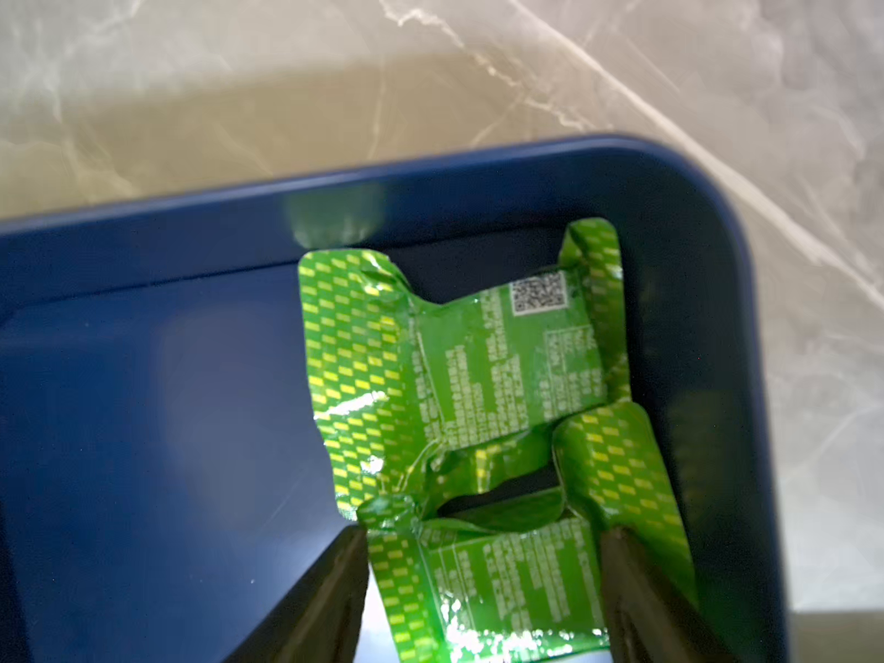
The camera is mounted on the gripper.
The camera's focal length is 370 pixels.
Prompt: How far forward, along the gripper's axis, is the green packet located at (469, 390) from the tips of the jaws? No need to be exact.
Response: About 1 cm.

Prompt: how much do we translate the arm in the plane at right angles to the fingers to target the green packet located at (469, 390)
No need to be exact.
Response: 0 cm left, 4 cm up.

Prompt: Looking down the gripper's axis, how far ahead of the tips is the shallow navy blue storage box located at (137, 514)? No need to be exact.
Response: About 1 cm.

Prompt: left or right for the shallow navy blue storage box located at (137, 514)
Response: Left.

